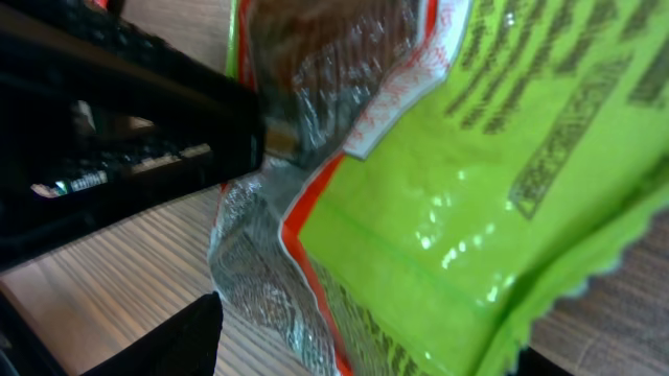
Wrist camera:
Question: How far off is the point at 462,195 from whoever took this picture?
Answer: 0.089m

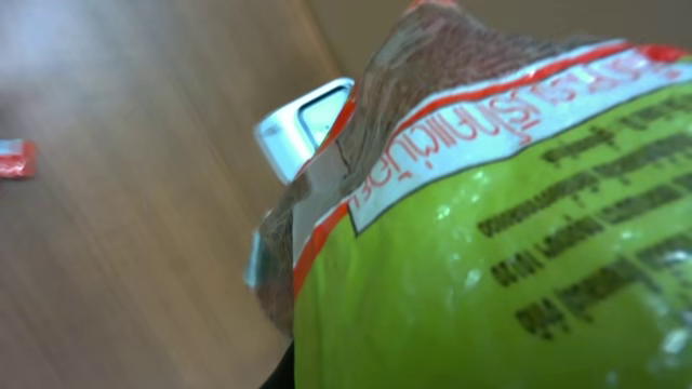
Question: How far off is the point at 177,344 from whoever took this picture?
Answer: 0.368m

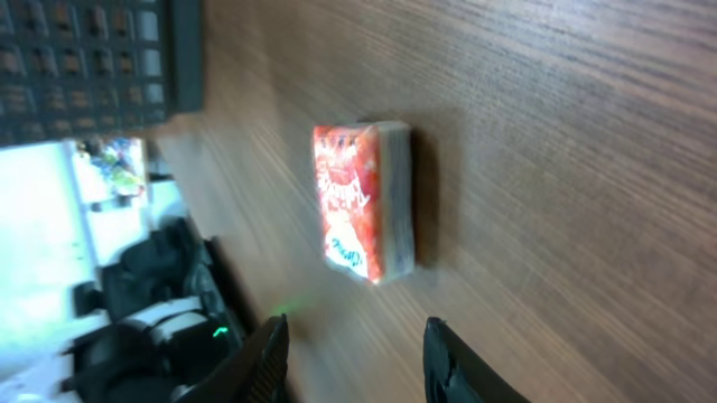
Question: How far off is the point at 617,185 from whoever took this picture?
Answer: 0.107m

